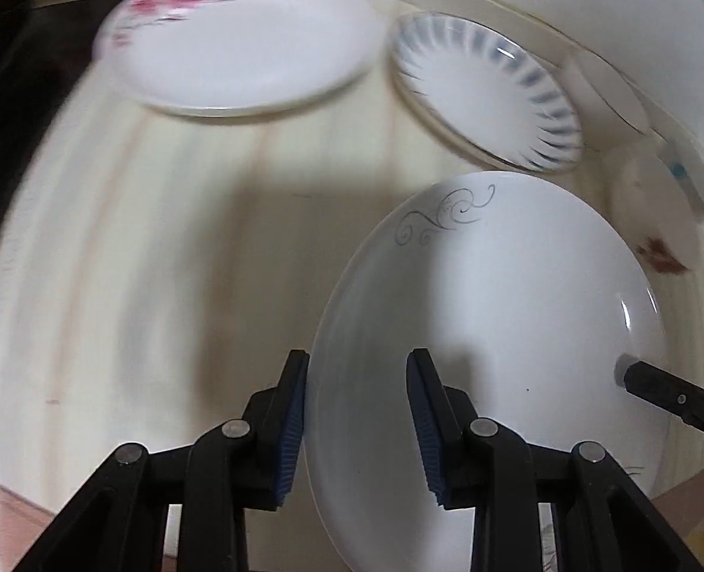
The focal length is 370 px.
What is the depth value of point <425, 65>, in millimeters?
268 millimeters.
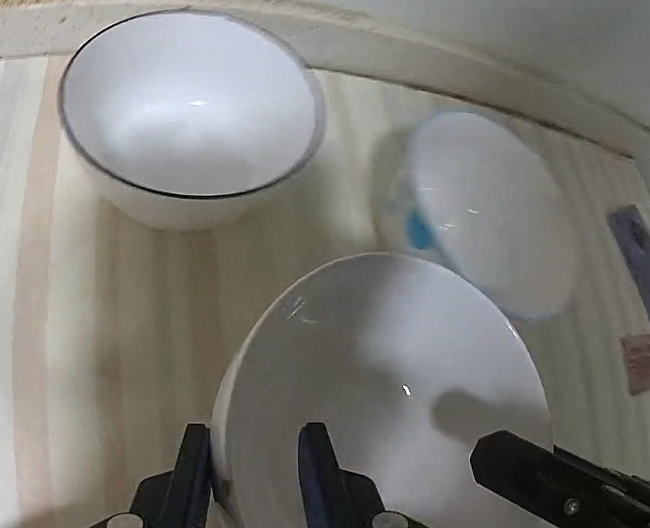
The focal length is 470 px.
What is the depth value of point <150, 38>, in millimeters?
193 millimeters.
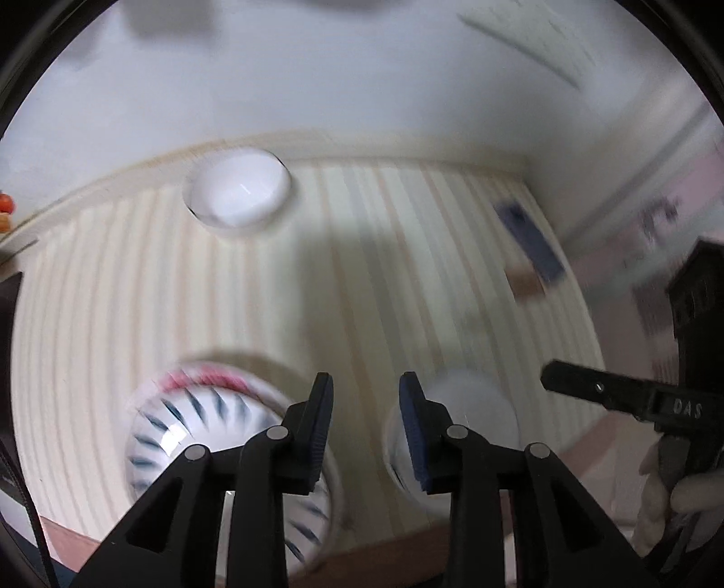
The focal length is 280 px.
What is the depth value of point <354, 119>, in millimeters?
308 millimeters.
